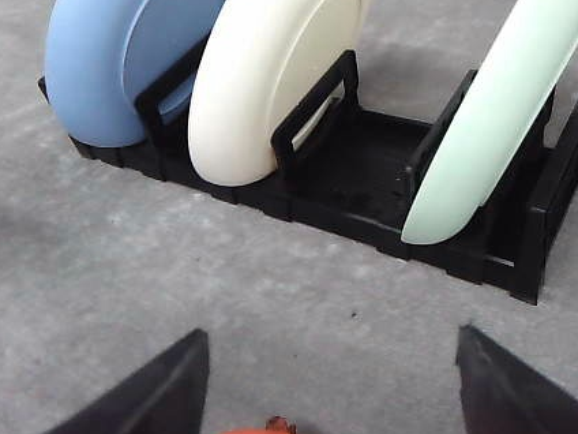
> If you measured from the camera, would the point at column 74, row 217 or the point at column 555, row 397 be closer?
the point at column 555, row 397
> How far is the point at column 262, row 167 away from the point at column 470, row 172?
169 mm
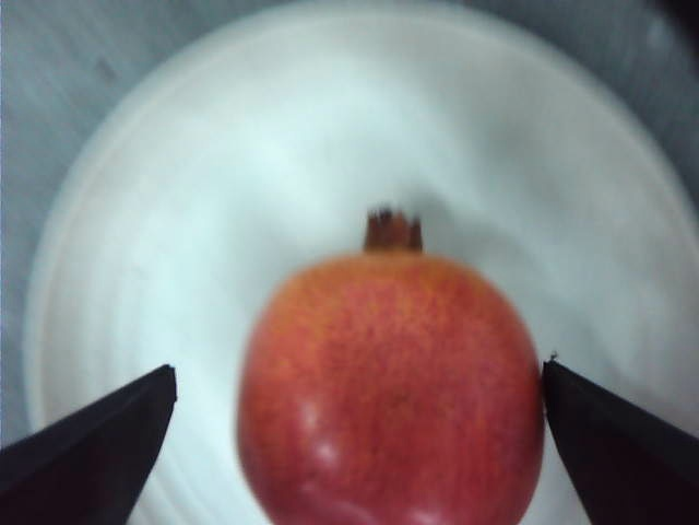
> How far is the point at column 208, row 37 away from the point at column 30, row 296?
109 mm
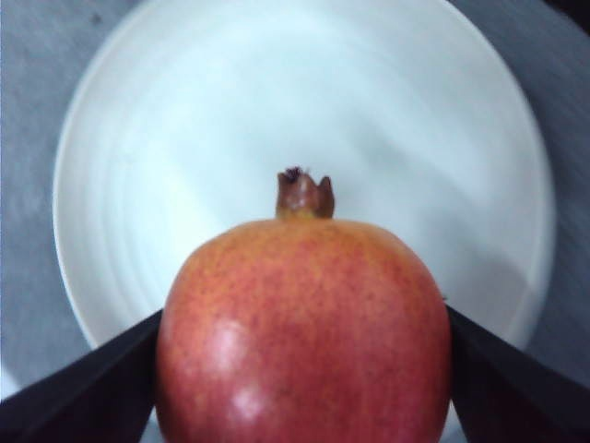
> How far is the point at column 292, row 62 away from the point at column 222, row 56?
34 mm
